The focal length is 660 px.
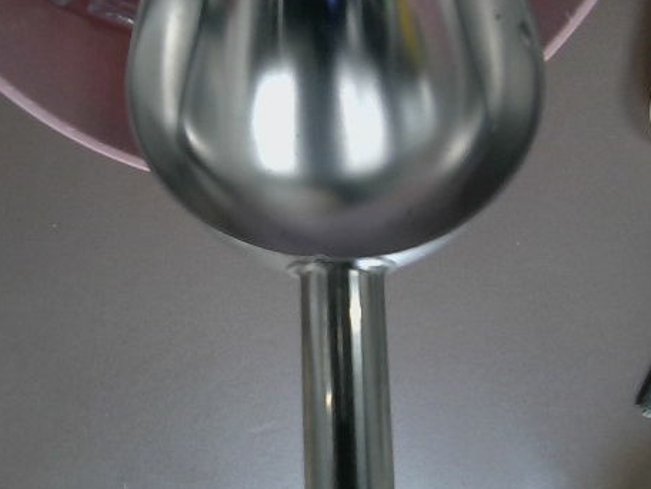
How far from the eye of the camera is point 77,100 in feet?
0.587

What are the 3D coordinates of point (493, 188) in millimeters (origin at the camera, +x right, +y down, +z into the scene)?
(31, -11, 124)

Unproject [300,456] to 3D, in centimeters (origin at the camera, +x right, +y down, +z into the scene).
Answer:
(-1.5, 12.3, 38.7)

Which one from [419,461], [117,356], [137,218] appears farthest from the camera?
[419,461]

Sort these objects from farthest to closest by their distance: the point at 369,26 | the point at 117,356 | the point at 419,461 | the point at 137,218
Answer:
the point at 419,461 → the point at 117,356 → the point at 137,218 → the point at 369,26

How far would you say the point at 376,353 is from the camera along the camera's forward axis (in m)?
0.110

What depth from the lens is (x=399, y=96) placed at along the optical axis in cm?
11.2

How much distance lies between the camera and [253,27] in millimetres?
112

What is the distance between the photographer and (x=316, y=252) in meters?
0.112

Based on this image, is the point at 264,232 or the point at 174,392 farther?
the point at 174,392

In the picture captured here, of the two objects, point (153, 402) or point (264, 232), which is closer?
point (264, 232)

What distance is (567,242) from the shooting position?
0.339 meters

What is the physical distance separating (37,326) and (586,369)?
29.8cm

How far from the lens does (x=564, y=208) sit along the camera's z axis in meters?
0.328

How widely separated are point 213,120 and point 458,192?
1.80 inches

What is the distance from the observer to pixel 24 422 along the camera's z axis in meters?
0.341

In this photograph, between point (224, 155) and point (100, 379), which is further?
point (100, 379)

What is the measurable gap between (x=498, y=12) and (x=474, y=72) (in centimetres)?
1.4

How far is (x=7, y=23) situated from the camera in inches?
6.90

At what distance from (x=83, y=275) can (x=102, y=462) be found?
12.3 centimetres

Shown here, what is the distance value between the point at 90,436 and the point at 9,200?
144 mm

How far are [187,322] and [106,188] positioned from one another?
8.1 cm

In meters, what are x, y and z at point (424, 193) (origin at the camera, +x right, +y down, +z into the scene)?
(0.017, -0.009, 0.115)
